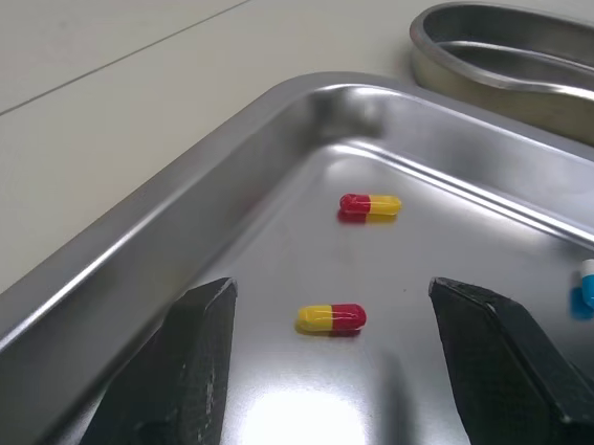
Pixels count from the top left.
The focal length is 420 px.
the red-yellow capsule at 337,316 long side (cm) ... 1.9
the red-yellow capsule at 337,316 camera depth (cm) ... 11.7
